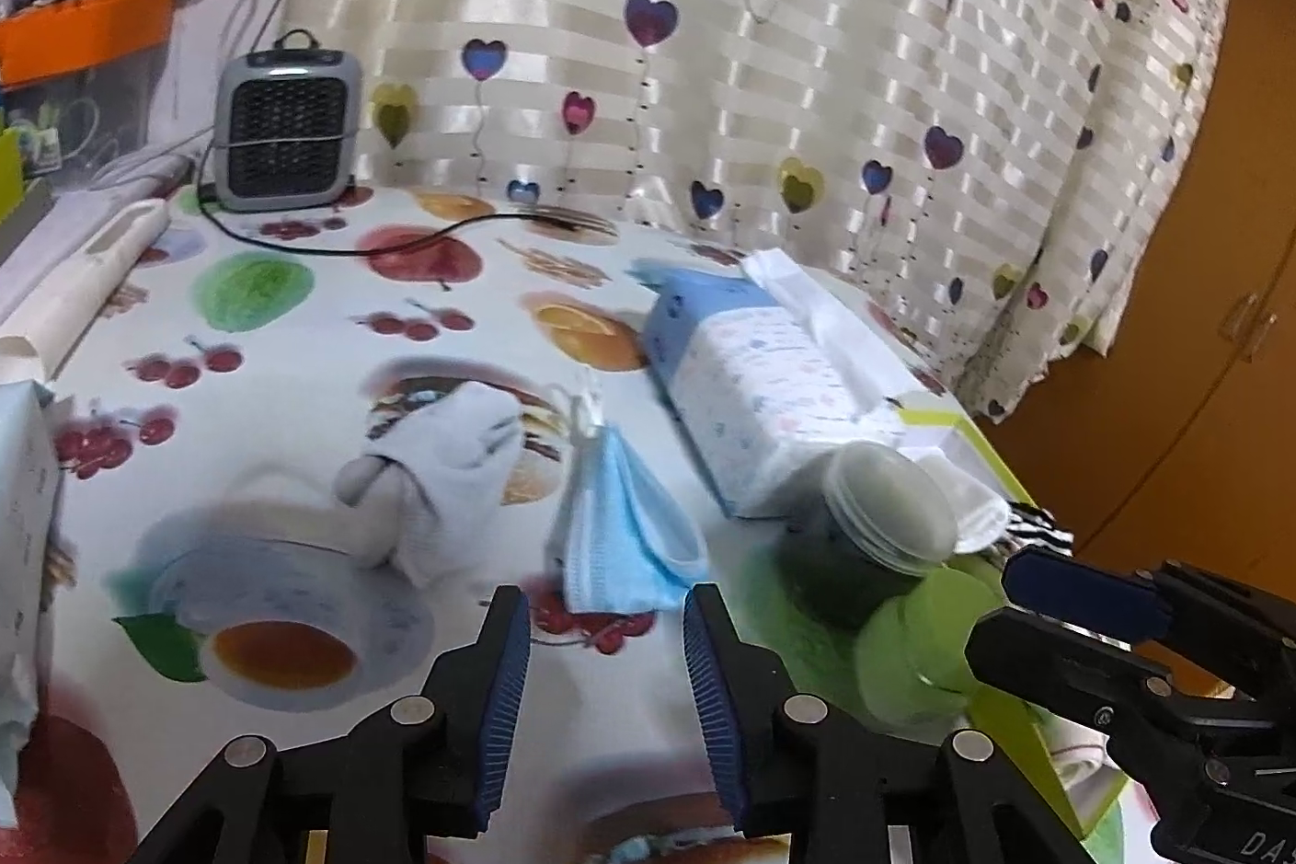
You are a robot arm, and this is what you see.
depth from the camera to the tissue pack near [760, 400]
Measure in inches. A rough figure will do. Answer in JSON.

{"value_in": 10}

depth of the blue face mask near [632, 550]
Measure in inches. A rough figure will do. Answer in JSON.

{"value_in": 8}

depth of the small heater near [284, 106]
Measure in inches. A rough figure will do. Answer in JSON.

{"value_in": 12}

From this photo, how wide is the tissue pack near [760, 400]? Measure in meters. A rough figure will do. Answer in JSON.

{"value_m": 0.08}

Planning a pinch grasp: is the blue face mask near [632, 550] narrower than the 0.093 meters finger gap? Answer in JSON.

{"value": true}

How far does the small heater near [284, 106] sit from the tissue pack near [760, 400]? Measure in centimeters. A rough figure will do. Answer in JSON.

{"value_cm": 39}

